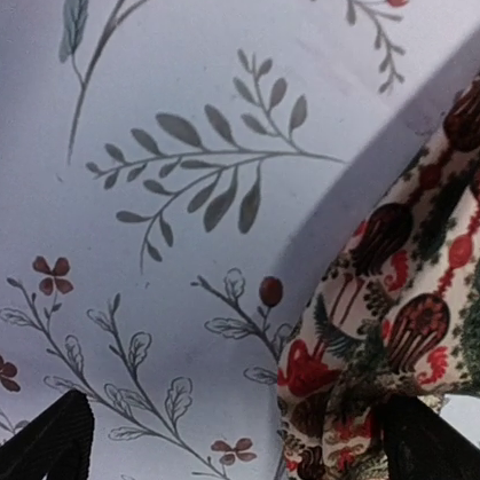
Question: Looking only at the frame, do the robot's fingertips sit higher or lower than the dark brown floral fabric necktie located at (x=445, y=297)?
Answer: In the frame, the robot's fingertips appear lower than the dark brown floral fabric necktie located at (x=445, y=297).

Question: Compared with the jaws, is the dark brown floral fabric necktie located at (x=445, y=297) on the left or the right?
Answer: Right, I think.

